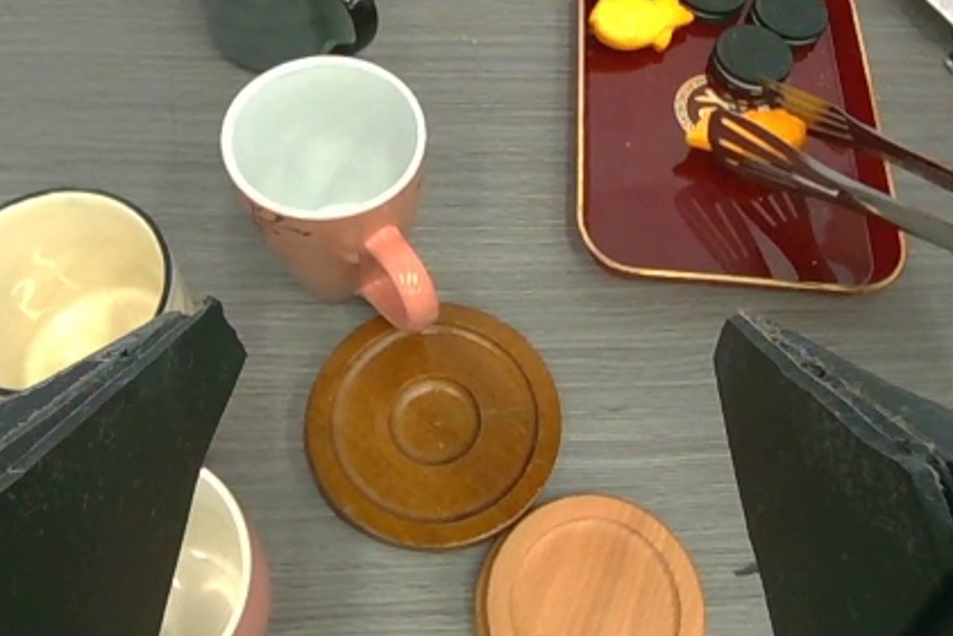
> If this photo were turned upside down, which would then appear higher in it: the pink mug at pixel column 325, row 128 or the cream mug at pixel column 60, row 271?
the cream mug
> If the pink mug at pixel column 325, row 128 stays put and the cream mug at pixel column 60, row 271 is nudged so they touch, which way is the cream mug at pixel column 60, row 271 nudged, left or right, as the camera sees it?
right
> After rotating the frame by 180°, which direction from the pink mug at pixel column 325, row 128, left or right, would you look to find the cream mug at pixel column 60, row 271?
right
